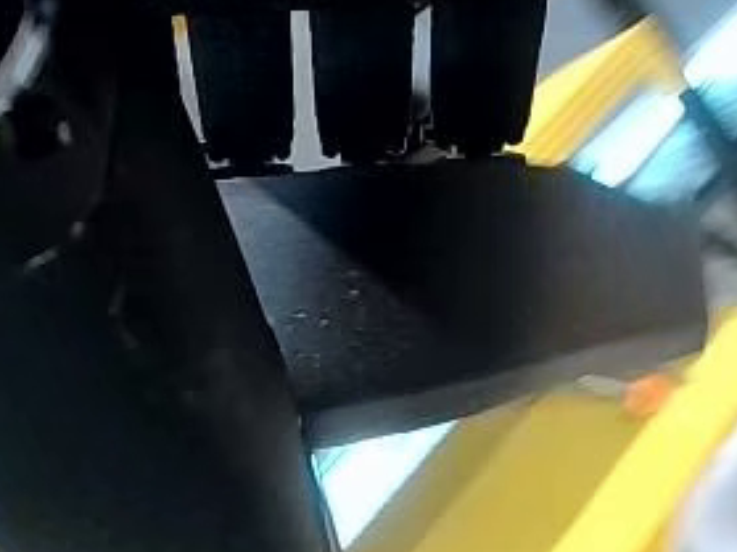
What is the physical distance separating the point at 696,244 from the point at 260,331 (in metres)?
0.076

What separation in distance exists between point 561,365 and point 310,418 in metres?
0.031

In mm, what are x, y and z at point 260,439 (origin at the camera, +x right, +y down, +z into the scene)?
(-9, 14, 67)

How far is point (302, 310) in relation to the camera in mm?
87

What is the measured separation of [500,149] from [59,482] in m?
0.091

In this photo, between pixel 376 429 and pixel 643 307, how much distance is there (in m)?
0.042

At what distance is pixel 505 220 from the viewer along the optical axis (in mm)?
109

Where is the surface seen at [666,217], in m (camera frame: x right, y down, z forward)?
(0.042, -0.008, 0.120)

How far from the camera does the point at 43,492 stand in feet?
0.196

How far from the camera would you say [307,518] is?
0.247ft

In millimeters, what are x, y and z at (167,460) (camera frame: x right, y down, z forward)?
(-16, 15, 62)

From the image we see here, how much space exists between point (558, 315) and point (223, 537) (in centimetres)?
4.9

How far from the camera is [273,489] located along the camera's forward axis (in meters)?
0.070

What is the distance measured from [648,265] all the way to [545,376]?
2.9 cm

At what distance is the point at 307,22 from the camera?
4.80 inches

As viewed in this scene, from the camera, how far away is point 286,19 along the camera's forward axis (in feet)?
0.381

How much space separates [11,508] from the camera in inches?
2.38

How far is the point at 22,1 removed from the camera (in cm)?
5.0
